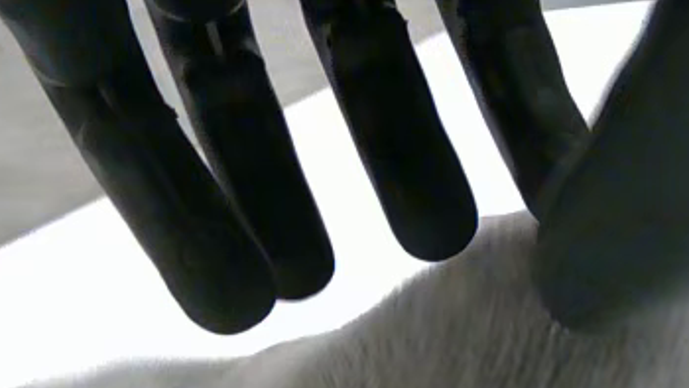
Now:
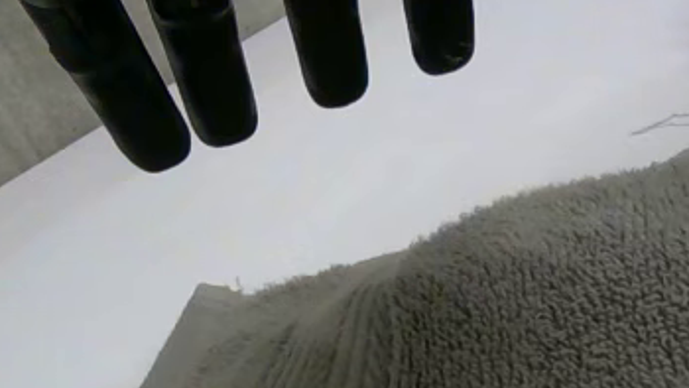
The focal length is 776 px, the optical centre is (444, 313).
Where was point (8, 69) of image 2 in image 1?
out of view
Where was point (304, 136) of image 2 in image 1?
[146, 274]
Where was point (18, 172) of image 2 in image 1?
out of view
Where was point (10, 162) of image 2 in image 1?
out of view
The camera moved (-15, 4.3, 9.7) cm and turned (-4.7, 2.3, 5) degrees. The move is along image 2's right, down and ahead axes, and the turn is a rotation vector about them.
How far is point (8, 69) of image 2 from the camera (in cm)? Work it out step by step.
In image 1: out of view, so can't triangulate
Depth by eye: about 53.6 cm
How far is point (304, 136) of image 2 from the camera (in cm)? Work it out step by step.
In image 1: (146, 274)
Lens distortion: small
Corrected for the turn = (146, 274) rotated by (4.7, -2.3, -5) degrees = (103, 237)
Disparity in x = 103 - 304 = -201 px
Pixels from centre = 103 - 444 = -341 px
Depth = (focal length * move right - pixels from centre * move ahead) / disparity = (776 * (-15) - (-341) * 9.7) / (-201) = (-11640 - (-3307.7)) / (-201) = -8332.3 / (-201) = 41.5 cm
